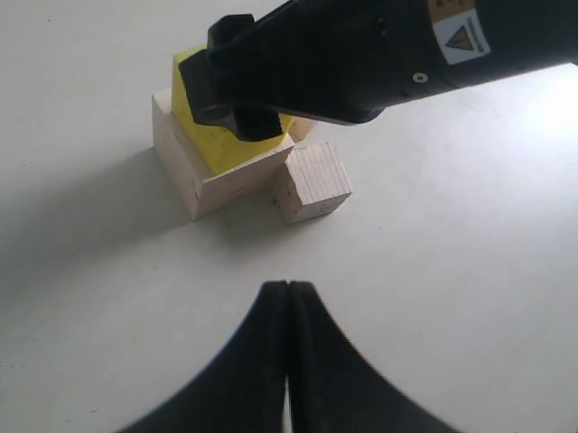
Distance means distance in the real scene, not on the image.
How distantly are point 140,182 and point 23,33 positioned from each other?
179 millimetres

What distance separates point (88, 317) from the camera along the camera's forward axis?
329 mm

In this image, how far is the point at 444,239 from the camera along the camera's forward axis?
0.435 metres

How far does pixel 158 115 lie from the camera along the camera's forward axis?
0.334 meters

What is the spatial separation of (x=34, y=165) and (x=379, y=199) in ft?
0.995

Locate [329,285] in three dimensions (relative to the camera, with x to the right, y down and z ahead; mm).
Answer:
(36, 77, 386)

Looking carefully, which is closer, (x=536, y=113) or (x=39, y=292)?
(x=39, y=292)

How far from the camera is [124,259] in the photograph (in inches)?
13.81

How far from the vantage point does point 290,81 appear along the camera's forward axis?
18.4cm

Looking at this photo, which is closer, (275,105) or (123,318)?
(275,105)

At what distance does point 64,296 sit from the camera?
0.330 m

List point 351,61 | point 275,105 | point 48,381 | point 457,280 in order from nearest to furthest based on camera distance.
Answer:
point 351,61 < point 275,105 < point 48,381 < point 457,280

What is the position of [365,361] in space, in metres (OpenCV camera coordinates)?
(0.014, 0.030, 0.080)

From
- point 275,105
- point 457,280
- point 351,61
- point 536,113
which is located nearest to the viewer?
point 351,61

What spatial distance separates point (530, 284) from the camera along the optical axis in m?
0.439

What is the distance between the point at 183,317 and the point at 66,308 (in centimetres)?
8.4

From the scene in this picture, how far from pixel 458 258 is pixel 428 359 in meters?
0.102

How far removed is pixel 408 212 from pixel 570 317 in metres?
0.187

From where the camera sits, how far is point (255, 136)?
0.226m

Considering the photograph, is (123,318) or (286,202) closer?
(123,318)

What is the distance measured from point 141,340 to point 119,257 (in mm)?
66

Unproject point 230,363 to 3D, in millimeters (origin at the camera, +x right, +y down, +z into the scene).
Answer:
(-10, 29, 77)

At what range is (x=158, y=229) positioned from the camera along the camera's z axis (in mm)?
366
